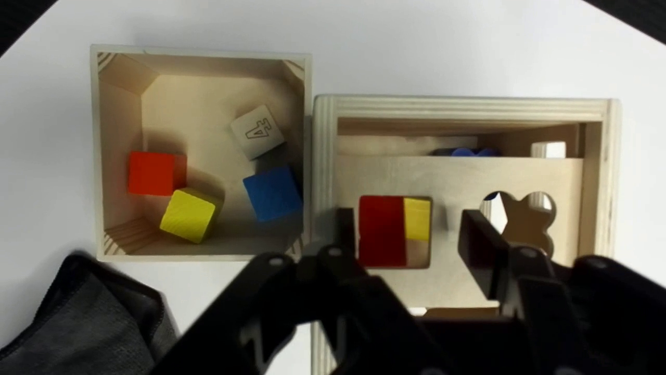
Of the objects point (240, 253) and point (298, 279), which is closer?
point (298, 279)

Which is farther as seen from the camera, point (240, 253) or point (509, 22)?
point (509, 22)

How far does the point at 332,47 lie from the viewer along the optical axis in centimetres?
30.2

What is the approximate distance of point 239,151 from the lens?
30.0 centimetres

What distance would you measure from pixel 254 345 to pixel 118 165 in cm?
20.0

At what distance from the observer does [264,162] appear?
301 mm

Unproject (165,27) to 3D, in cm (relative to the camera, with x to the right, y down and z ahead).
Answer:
(-12.9, -12.2, 28.9)

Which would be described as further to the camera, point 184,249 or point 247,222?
point 247,222

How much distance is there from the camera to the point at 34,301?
11.61 inches

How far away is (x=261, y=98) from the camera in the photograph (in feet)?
0.978

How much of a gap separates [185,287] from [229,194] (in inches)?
3.28

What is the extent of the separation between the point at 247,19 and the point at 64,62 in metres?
0.139

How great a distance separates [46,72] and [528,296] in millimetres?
343

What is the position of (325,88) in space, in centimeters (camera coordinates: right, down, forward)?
(-0.7, -8.0, 30.4)

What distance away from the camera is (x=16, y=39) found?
0.283 m

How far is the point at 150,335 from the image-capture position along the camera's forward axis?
287 mm

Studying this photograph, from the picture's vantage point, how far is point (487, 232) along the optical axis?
142 millimetres
